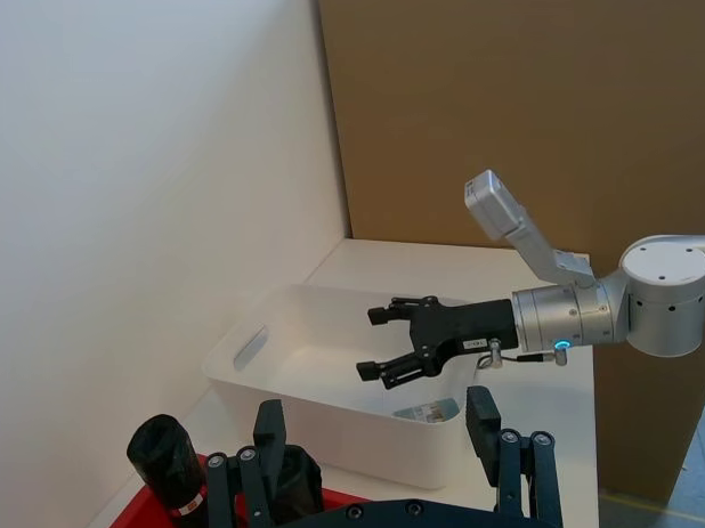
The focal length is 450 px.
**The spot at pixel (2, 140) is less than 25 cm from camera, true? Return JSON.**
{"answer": false}

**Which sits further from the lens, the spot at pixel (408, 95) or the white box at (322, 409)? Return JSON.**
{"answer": "spot at pixel (408, 95)"}

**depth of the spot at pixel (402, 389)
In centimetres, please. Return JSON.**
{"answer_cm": 59.2}

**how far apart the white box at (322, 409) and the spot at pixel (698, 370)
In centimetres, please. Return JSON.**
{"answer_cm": 83.9}

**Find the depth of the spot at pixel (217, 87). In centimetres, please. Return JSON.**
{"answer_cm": 61.5}

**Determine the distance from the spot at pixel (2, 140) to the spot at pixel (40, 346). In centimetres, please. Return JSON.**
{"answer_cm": 18.6}

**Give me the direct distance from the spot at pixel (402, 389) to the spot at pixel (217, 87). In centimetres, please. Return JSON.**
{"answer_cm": 48.0}

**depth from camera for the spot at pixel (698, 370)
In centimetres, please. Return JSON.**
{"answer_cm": 87.5}

